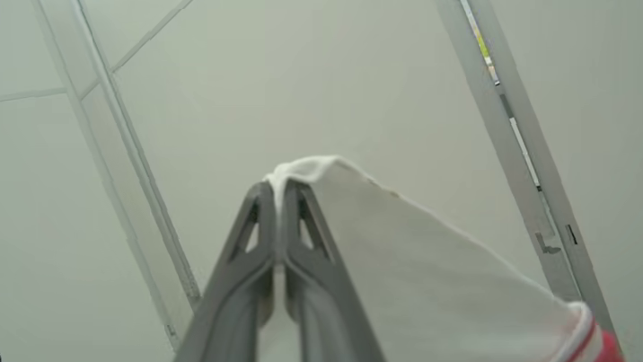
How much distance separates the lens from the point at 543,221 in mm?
752

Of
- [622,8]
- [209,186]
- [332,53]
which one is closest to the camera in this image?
[622,8]

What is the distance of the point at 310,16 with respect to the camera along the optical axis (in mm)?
809

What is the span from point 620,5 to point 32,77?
1.175 m

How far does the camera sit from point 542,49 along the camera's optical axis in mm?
678

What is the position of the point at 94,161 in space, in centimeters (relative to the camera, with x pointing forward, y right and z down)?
(107.6, -58.4, -4.9)

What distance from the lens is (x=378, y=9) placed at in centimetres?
75.5

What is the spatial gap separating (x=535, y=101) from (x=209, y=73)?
62.9cm

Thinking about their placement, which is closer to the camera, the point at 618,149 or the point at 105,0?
the point at 618,149

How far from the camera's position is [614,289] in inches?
29.24

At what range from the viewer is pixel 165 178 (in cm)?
111.5

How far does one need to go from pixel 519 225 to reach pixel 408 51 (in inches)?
13.41

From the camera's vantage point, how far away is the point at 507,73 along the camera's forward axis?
70.5 centimetres

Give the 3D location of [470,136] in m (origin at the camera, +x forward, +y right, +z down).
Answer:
(0.759, 0.243, -0.073)

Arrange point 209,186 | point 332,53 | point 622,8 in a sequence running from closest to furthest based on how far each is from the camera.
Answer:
point 622,8 → point 332,53 → point 209,186

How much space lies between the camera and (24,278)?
90.6 cm

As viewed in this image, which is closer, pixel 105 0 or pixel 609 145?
pixel 609 145

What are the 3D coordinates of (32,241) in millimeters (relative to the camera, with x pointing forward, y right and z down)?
(932, -654, 140)

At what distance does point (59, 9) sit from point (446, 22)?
97.4 centimetres

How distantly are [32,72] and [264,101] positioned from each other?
61.2 centimetres

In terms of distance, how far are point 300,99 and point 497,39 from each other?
360 millimetres

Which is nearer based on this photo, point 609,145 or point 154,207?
point 609,145

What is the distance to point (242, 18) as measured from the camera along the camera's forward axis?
2.845 ft
